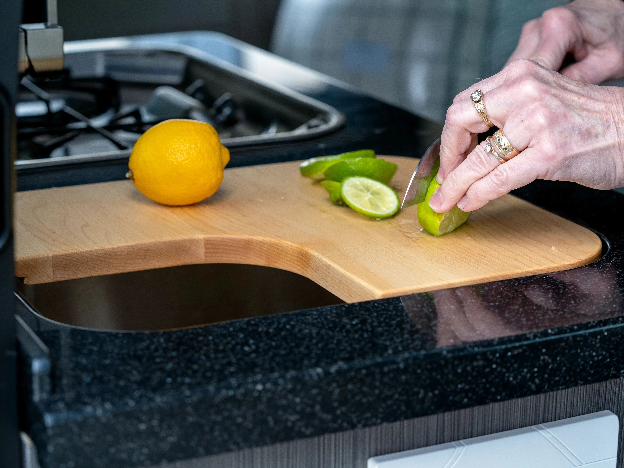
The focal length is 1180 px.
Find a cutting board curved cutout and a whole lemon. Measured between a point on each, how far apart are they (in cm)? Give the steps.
Cutting board curved cutout: at (288, 234), depth ≈ 78.1 cm
Whole lemon: at (178, 162), depth ≈ 80.2 cm
Offset in the image plane ≈ 9.0 cm
Depth offset = 80.2 - 78.1 = 2.1 cm
Straight-line distance = √(offset in the image plane² + depth offset²) = √(9.0² + 2.1²) = 9.2 cm
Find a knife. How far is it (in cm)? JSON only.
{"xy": [422, 176], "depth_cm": 82.5}
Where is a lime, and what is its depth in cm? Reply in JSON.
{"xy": [329, 161], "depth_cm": 86.8}
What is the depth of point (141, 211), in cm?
81.7
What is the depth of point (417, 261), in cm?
74.2
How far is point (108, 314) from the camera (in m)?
0.812
